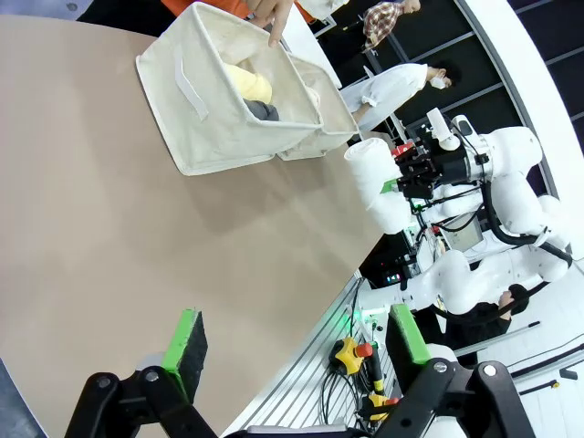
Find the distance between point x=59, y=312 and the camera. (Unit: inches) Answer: Roughly 9.5 inches.
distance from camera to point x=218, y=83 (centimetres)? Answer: 38.1 centimetres, roughly.
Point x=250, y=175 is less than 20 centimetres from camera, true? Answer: No
